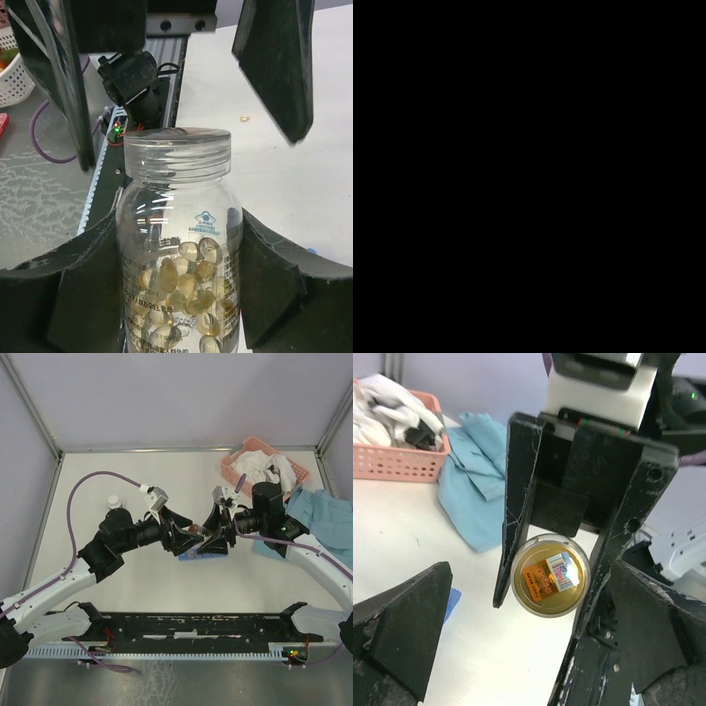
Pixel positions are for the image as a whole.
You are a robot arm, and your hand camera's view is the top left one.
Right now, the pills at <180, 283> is 0.060 m from the gripper tips.
